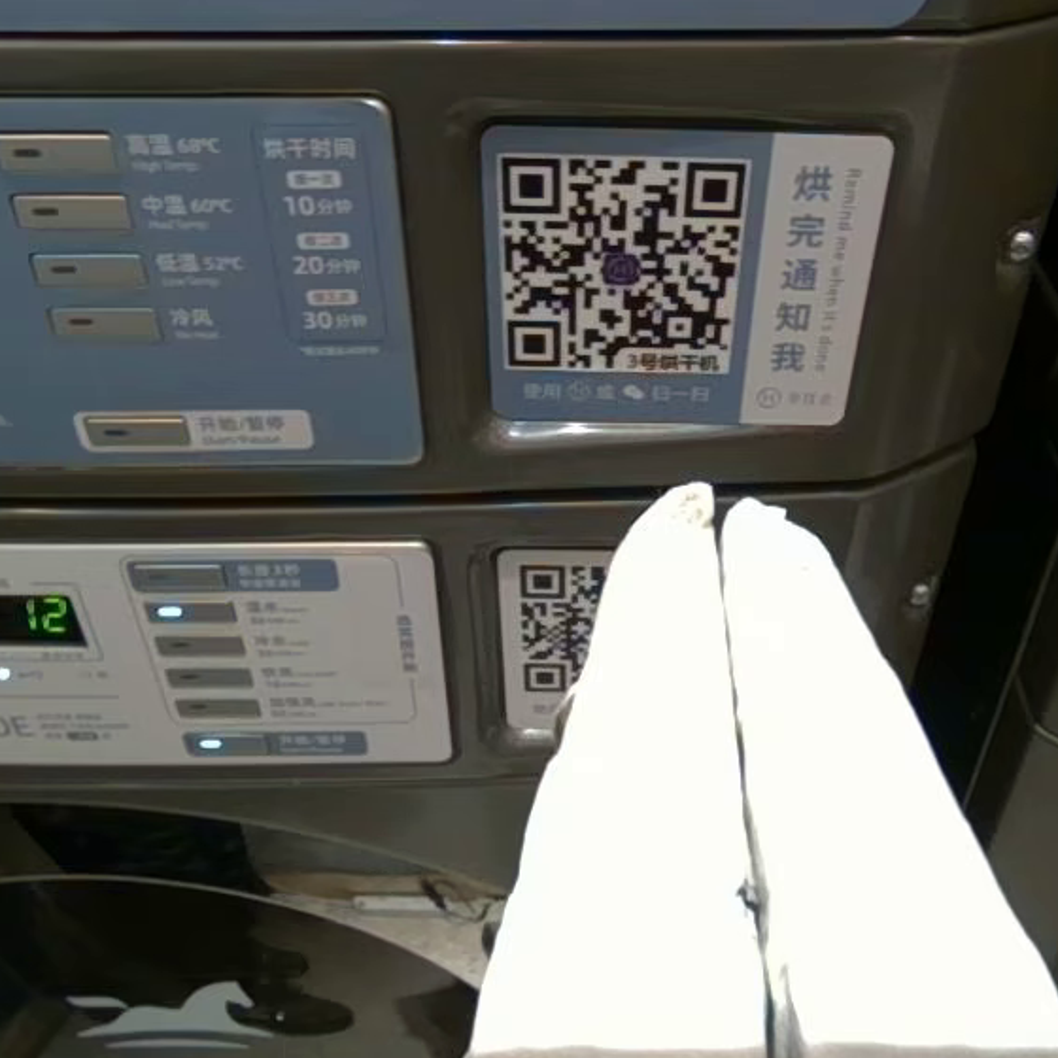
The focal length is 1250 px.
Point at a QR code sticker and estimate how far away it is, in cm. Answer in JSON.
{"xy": [624, 225], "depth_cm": 30.8}
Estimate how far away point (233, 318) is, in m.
0.31
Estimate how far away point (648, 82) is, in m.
0.28
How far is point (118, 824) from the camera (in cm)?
51.4
